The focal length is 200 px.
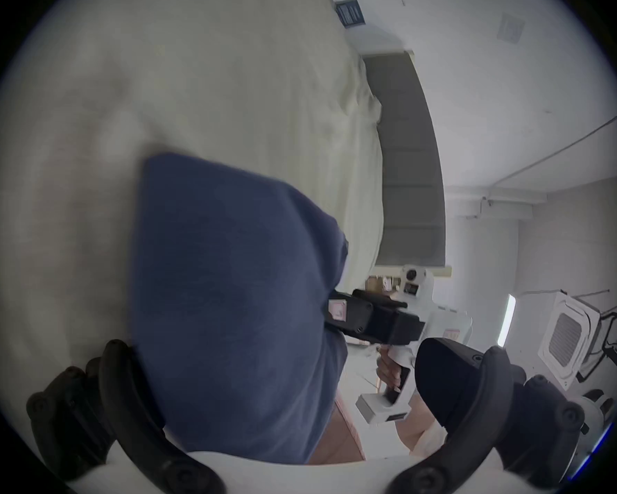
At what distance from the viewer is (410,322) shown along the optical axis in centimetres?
16.0

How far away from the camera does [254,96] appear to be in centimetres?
12.3

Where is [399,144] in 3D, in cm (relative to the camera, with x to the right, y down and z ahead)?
(36.9, -41.6, 67.7)

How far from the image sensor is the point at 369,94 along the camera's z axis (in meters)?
0.65

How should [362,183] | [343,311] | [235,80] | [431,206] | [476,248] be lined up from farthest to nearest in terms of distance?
[476,248] → [431,206] → [362,183] → [343,311] → [235,80]

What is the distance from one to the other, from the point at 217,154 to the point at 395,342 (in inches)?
8.09

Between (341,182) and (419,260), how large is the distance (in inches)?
20.86

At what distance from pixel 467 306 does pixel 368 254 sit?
5.07 m

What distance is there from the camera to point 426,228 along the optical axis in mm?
664

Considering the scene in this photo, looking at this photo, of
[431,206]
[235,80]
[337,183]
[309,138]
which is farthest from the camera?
[431,206]

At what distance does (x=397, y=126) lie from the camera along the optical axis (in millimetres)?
673

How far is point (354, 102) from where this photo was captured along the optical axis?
40.5 cm

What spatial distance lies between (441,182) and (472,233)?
4.86 meters

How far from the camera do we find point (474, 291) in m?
3.76

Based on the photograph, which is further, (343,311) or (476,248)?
(476,248)

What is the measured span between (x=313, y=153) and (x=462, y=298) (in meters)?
5.51

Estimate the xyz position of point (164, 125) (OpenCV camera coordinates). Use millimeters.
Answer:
(-71, -60, 68)

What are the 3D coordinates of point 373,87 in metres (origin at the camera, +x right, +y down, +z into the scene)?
(0.303, -0.747, 0.692)

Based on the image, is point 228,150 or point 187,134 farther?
point 228,150

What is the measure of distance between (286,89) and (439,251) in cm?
74.3

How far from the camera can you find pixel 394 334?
153mm

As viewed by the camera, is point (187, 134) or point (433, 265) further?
point (433, 265)

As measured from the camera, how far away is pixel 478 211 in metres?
3.61
